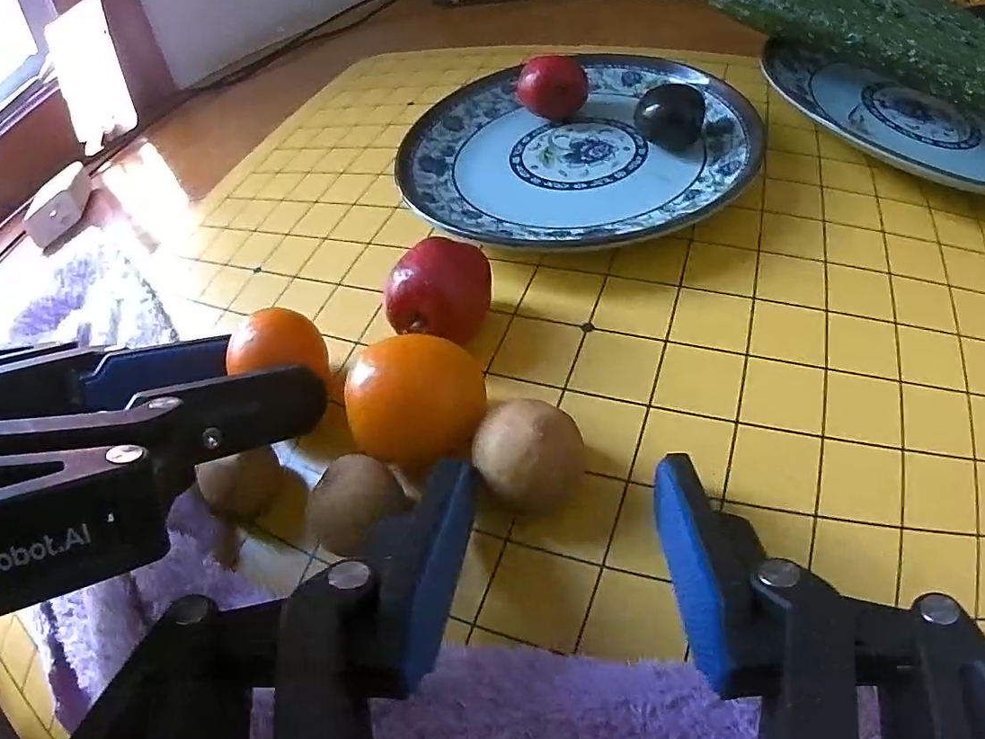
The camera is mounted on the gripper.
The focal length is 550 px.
**Question:** The red apple @ column 439, row 285 is how far from the camera? Report lengths in centimetres.
**Answer:** Around 14.5 cm

**Question:** Would the tan round fruit @ column 528, row 451 make it through a 4 cm-wide passage? Return a boolean.
**Answer:** True

**Question:** What's the camera depth reading for the tan round fruit @ column 528, row 451? Report lengths in centimetres.
**Answer:** Around 11.5 cm

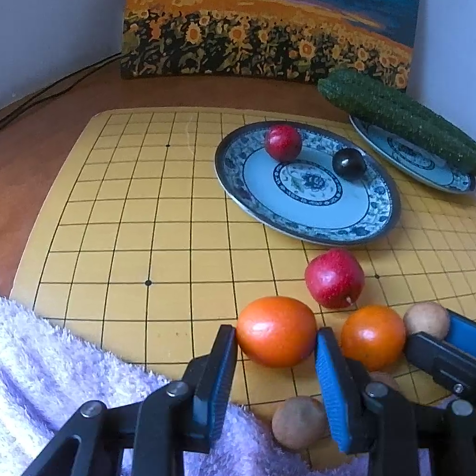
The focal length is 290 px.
**Question:** The yellow grid board is how far from the camera? Report lengths in centimetres.
**Answer:** Around 15.5 cm

**Question:** Would the red fruit @ column 333, row 276 make it through a 5 cm-wide passage? Return a boolean.
**Answer:** True

**Question:** What's the camera depth reading for the blue-patterned plate @ column 299, row 198? Report lengths in centimetres.
**Answer:** Around 20.6 cm

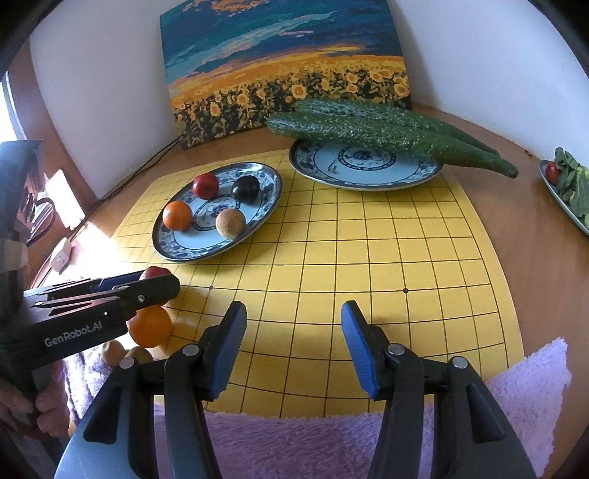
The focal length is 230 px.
**Question:** The red apple @ column 205, row 185 is how far from the camera? Report lengths in centimetres.
**Answer:** Around 22.5 cm

**Question:** What's the camera depth reading for the sunflower painting? Report lengths in centimetres.
**Answer:** Around 32.3 cm

